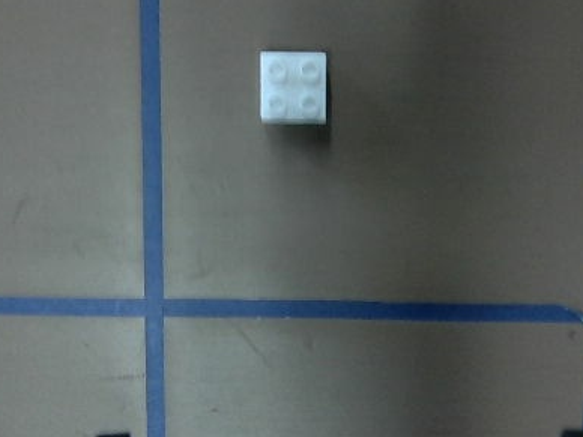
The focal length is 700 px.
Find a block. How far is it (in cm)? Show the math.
Location: (293, 75)
Endpoints: (293, 51), (293, 123)
Size in pixels = 123 - 51 = 72 px
Physical size: about 3.5 cm
Distance from the camera = focal length * physical size / size in pixels = 700 * 3.5 / 72 = 34.0 cm
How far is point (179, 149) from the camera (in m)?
0.367
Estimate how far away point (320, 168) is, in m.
0.368
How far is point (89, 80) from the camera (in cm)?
36.1
